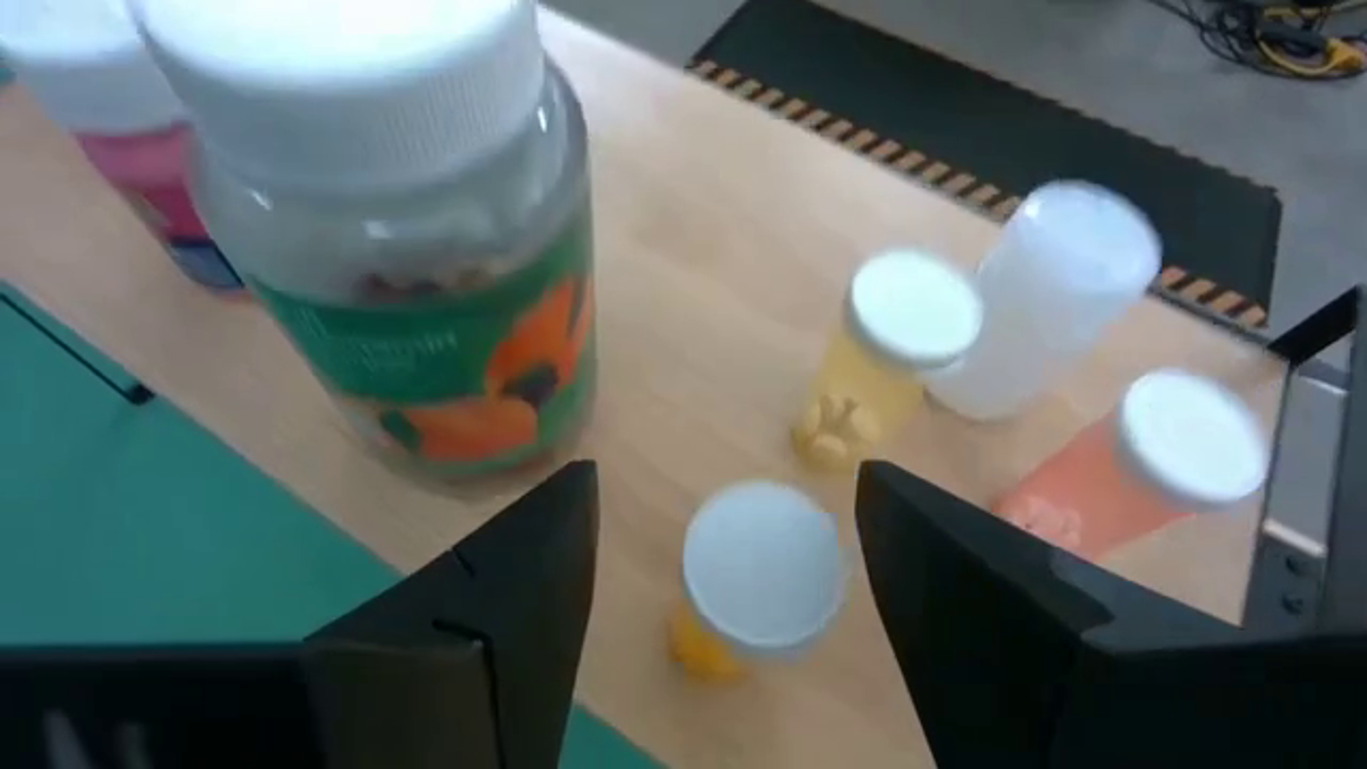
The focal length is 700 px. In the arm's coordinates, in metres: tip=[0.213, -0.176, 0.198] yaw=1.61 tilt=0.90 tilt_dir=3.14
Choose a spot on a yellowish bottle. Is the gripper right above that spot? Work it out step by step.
Yellowish bottle: at (887, 353)
Spot straight below the gripper: (745, 506)
Offset right in the picture ≈ 0.030 m
Offset up in the picture ≈ 0.035 m
Picture right, in the arm's axes = (cos(yaw), sin(yaw)) = (cos(1.61), sin(1.61)) = (-0.039, 0.999)
Picture up, in the arm's axes = (-sin(yaw), cos(yaw)) = (-0.999, -0.039)
Move = offset right * picture right + offset up * picture up = 0.030 * (-0.039, 0.999) + 0.035 * (-0.999, -0.039) = (-0.036, 0.029) m
Goal = tip + move = (0.213, -0.176) + (-0.036, 0.029) = (0.177, -0.147) m
Distance to move = sqrt((-0.036)^2 + 0.029^2) = 0.046 m
Lined up (within 0.02 m)? 0.046 >= 0.02, so no
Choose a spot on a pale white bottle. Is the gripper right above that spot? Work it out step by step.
Pale white bottle: at (1047, 289)
Spot straight below the gripper: (745, 506)
Offset right in the picture ≈ 0.074 m
Offset up in the picture ≈ 0.060 m
Picture right, in the arm's axes = (cos(yaw), sin(yaw)) = (cos(1.61), sin(1.61)) = (-0.039, 0.999)
Picture up, in the arm's axes = (-sin(yaw), cos(yaw)) = (-0.999, -0.039)
Move = offset right * picture right + offset up * picture up = 0.074 * (-0.039, 0.999) + 0.060 * (-0.999, -0.039) = (-0.063, 0.072) m
Goal = tip + move = (0.213, -0.176) + (-0.063, 0.072) = (0.150, -0.104) m
Distance to move = sqrt((-0.063)^2 + 0.072^2) = 0.096 m
Lined up (within 0.02 m)? 0.096 >= 0.02, so no
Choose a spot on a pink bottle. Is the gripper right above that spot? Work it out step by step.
Pink bottle: at (129, 129)
Spot straight below the gripper: (745, 506)
Offset right in the picture ≈ -0.128 m
Offset up in the picture ≈ 0.081 m
Picture right, in the arm's axes = (cos(yaw), sin(yaw)) = (cos(1.61), sin(1.61)) = (-0.039, 0.999)
Picture up, in the arm's axes = (-sin(yaw), cos(yaw)) = (-0.999, -0.039)
Move = offset right * picture right + offset up * picture up = -0.128 * (-0.039, 0.999) + 0.081 * (-0.999, -0.039) = (-0.076, -0.131) m
Goal = tip + move = (0.213, -0.176) + (-0.076, -0.131) = (0.137, -0.307) m
Distance to move = sqrt((-0.076)^2 + (-0.131)^2) = 0.151 m
Lined up (within 0.02 m)? 0.151 >= 0.02, so no
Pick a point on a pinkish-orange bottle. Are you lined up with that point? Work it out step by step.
Pinkish-orange bottle: at (1143, 468)
Spot straight below the gripper: (745, 506)
Offset right in the picture ≈ 0.077 m
Offset up in the picture ≈ 0.012 m
Picture right, in the arm's axes = (cos(yaw), sin(yaw)) = (cos(1.61), sin(1.61)) = (-0.039, 0.999)
Picture up, in the arm's axes = (-sin(yaw), cos(yaw)) = (-0.999, -0.039)
Move = offset right * picture right + offset up * picture up = 0.077 * (-0.039, 0.999) + 0.012 * (-0.999, -0.039) = (-0.015, 0.076) m
Goal = tip + move = (0.213, -0.176) + (-0.015, 0.076) = (0.198, -0.100) m
Distance to move = sqrt((-0.015)^2 + 0.076^2) = 0.077 m
Lined up (within 0.02 m)? 0.077 >= 0.02, so no
